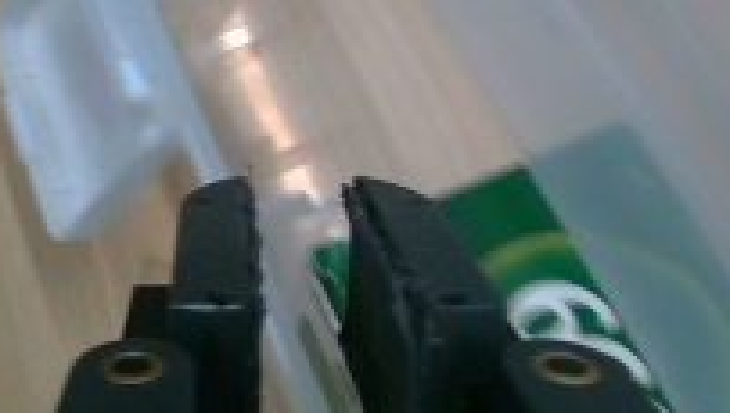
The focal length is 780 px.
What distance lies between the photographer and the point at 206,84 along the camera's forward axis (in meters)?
0.257

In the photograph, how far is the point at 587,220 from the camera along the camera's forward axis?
25.7 centimetres

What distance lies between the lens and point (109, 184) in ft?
0.545

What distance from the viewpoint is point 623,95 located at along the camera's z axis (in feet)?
0.914

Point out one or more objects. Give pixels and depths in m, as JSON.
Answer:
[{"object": "green pack", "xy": [566, 285], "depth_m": 0.157}]

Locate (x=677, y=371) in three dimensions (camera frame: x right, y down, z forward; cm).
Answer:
(8.8, 4.7, 24.3)

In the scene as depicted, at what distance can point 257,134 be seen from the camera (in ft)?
0.830

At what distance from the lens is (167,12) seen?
0.875 feet

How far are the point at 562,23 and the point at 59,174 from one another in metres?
0.186

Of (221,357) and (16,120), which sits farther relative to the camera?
(16,120)

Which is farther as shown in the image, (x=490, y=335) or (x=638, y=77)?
(x=638, y=77)

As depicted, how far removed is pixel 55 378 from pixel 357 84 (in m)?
0.135

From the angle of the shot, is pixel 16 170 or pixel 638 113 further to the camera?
pixel 638 113

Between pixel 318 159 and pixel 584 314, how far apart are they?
0.119 m

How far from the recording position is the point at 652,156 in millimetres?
270

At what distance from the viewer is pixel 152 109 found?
15.0 centimetres

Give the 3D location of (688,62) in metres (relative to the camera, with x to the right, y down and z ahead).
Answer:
(0.108, -0.049, 0.288)

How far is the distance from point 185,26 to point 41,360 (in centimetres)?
12.3
